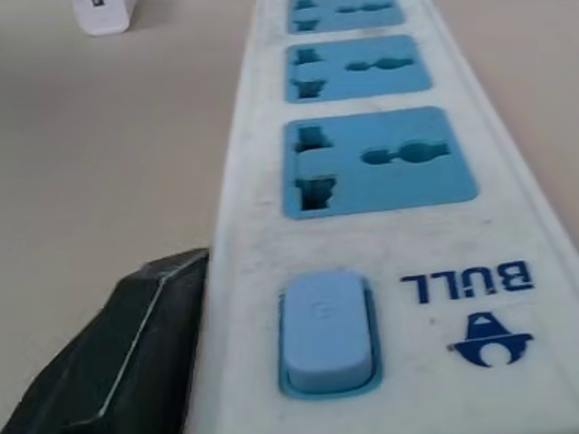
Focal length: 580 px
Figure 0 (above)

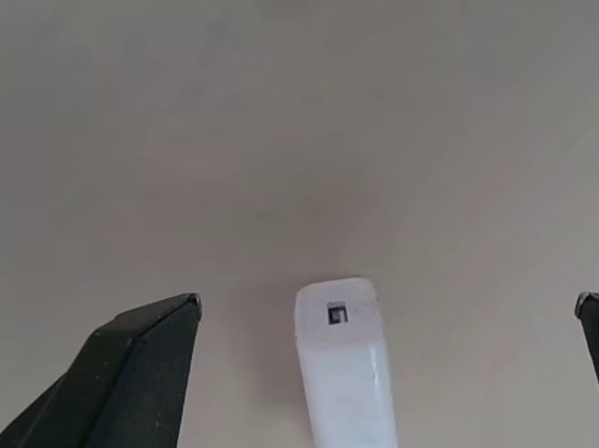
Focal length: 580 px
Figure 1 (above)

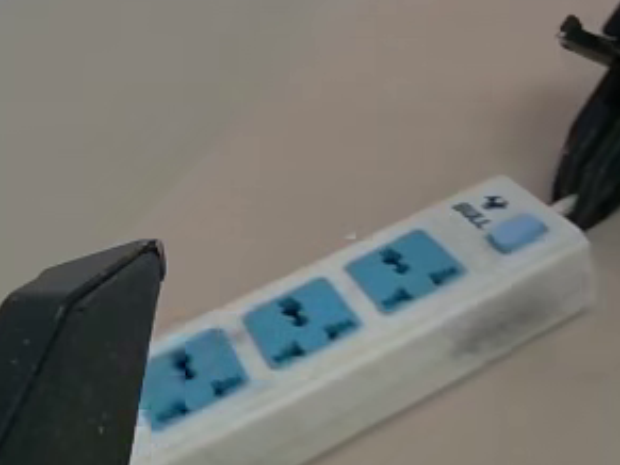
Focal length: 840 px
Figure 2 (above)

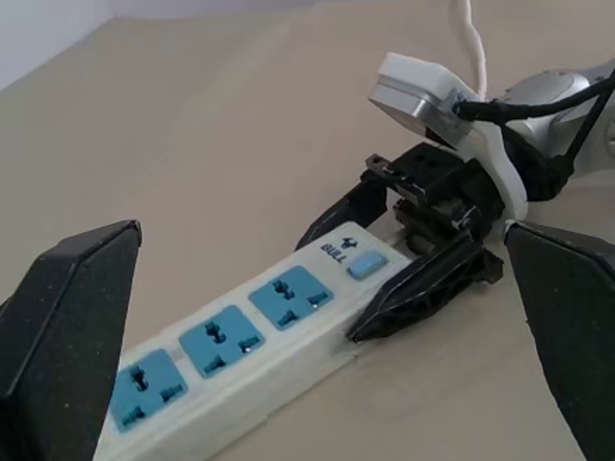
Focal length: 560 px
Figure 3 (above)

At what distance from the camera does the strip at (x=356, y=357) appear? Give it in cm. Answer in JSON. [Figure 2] {"answer_cm": 26.8}
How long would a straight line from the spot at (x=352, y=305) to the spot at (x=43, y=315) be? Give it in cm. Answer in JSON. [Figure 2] {"answer_cm": 21.3}
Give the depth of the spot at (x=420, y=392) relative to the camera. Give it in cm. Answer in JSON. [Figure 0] {"answer_cm": 6.6}
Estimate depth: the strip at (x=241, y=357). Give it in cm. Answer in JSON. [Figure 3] {"answer_cm": 26.7}
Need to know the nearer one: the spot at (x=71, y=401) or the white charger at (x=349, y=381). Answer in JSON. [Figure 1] {"answer": "spot at (x=71, y=401)"}
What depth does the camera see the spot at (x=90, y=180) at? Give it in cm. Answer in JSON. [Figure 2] {"answer_cm": 46.4}
